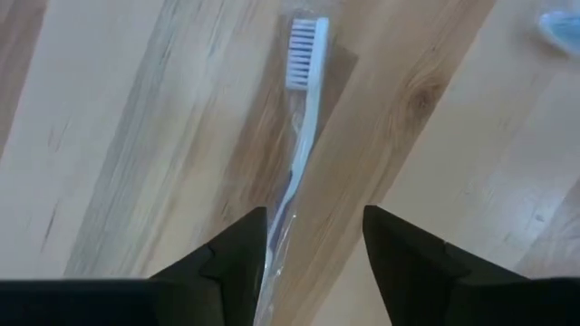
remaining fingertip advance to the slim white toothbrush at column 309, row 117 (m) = 0.035
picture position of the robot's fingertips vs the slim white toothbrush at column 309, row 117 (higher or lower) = lower
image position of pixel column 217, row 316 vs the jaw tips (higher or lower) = lower
